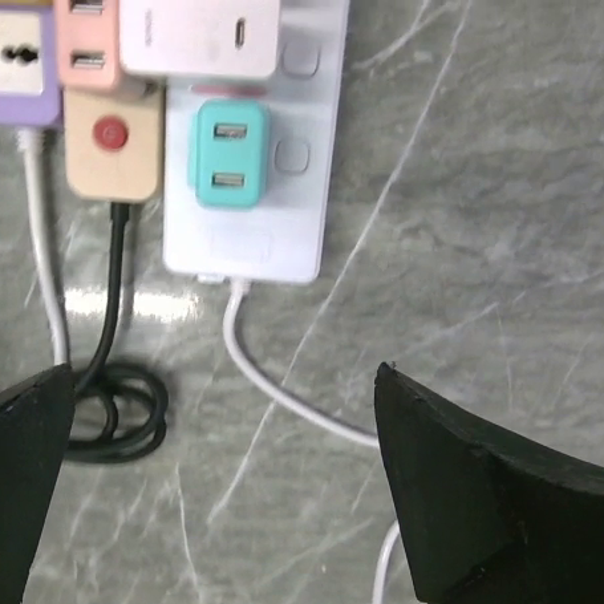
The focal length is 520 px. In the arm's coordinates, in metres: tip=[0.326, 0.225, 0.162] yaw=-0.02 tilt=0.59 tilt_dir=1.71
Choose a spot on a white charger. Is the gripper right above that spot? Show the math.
White charger: at (174, 39)
Spot straight below the gripper: (257, 284)
Offset right in the image: about -0.025 m
Offset up in the image: about 0.101 m
Image right, in the arm's axes = (cos(yaw), sin(yaw)) = (cos(-0.02), sin(-0.02)) = (1.000, -0.020)
Image up, in the arm's axes = (-sin(yaw), cos(yaw)) = (0.020, 1.000)
Move = offset right * image right + offset up * image up = -0.025 * (1.000, -0.020) + 0.101 * (0.020, 1.000) = (-0.023, 0.102) m
Target = tip + move = (0.326, 0.225) + (-0.023, 0.102) = (0.303, 0.327) m
Distance to move = sqrt((-0.023)^2 + 0.102^2) = 0.105 m
Lined up (within 0.02 m)? 0.105 >= 0.02, so no
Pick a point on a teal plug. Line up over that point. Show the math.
Teal plug: at (231, 136)
Spot straight below the gripper: (257, 284)
Offset right in the image: about -0.007 m
Offset up in the image: about 0.069 m
Image right, in the arm's axes = (cos(yaw), sin(yaw)) = (cos(-0.02), sin(-0.02)) = (1.000, -0.020)
Image up, in the arm's axes = (-sin(yaw), cos(yaw)) = (0.020, 1.000)
Move = offset right * image right + offset up * image up = -0.007 * (1.000, -0.020) + 0.069 * (0.020, 1.000) = (-0.006, 0.069) m
Target = tip + move = (0.326, 0.225) + (-0.006, 0.069) = (0.320, 0.294) m
Distance to move = sqrt((-0.006)^2 + 0.069^2) = 0.069 m
Lined up before the move (within 0.02 m)? 0.069 >= 0.02, so no
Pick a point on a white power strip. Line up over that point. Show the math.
White power strip: at (270, 242)
Spot straight below the gripper: (257, 284)
Offset right in the image: about 0.006 m
Offset up in the image: about 0.021 m
Image right, in the arm's axes = (cos(yaw), sin(yaw)) = (cos(-0.02), sin(-0.02)) = (1.000, -0.020)
Image up, in the arm's axes = (-sin(yaw), cos(yaw)) = (0.020, 1.000)
Move = offset right * image right + offset up * image up = 0.006 * (1.000, -0.020) + 0.021 * (0.020, 1.000) = (0.006, 0.021) m
Target = tip + move = (0.326, 0.225) + (0.006, 0.021) = (0.332, 0.246) m
Distance to move = sqrt(0.006^2 + 0.021^2) = 0.022 m
Lined up before the move (within 0.02 m)? 0.022 >= 0.02, so no
